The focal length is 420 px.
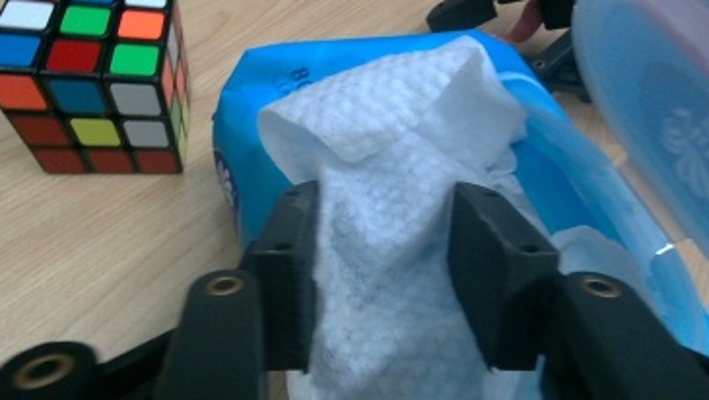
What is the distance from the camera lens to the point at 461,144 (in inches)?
4.63

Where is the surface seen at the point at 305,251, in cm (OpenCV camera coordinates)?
(-0.9, 1.0, 7.9)

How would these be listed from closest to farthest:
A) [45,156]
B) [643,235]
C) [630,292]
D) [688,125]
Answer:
[630,292] → [688,125] → [643,235] → [45,156]

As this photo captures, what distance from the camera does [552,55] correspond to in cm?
20.8

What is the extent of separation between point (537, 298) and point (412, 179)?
0.129 ft

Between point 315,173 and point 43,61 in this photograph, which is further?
point 43,61

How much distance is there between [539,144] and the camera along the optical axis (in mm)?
135

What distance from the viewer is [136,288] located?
0.159 m

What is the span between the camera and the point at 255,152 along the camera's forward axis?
0.419ft

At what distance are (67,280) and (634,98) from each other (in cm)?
19.5

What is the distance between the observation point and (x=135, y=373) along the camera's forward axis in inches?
2.47

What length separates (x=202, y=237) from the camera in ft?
0.572

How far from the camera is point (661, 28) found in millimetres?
91

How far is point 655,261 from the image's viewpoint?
4.81 inches

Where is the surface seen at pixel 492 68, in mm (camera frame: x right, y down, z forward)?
(43, -41, 132)

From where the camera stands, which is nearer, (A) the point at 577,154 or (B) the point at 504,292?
(B) the point at 504,292

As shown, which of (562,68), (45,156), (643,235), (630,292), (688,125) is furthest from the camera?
(562,68)

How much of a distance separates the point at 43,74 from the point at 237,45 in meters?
0.120

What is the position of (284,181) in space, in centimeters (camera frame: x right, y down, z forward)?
(-1.7, -0.5, 10.5)

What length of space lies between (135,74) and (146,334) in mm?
92

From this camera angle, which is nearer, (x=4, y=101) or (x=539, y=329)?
(x=539, y=329)

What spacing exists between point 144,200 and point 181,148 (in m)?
0.027

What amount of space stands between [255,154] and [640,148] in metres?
0.110
